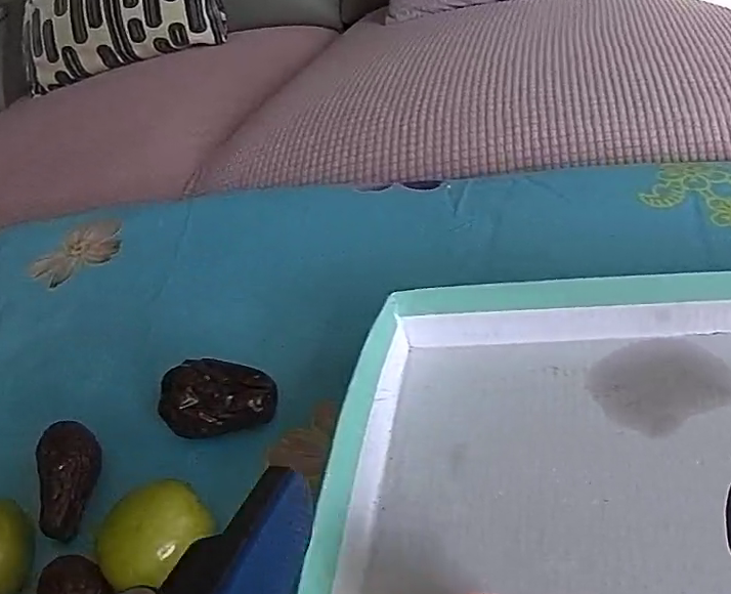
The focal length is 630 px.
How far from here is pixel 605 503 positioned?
0.644ft

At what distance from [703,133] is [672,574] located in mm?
319

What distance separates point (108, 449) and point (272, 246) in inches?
6.10

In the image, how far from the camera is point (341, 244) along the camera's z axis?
36.0 centimetres

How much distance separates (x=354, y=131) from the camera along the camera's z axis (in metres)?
0.49

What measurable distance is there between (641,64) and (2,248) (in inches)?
22.16

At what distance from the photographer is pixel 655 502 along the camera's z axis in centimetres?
19.0

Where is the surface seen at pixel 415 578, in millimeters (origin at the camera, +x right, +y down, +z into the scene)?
(13, 94, 197)

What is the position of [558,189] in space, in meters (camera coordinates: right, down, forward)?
(0.111, -0.063, 0.349)

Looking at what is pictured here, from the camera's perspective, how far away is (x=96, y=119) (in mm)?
709

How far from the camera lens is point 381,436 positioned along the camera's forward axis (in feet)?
0.80

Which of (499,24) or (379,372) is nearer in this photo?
(379,372)

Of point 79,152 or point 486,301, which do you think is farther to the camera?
point 79,152

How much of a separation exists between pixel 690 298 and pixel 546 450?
8.8cm

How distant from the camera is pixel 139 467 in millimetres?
272

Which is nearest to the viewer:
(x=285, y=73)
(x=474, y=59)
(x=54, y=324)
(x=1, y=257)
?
(x=54, y=324)

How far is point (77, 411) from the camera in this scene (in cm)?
31.2

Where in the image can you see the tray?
[370,383]
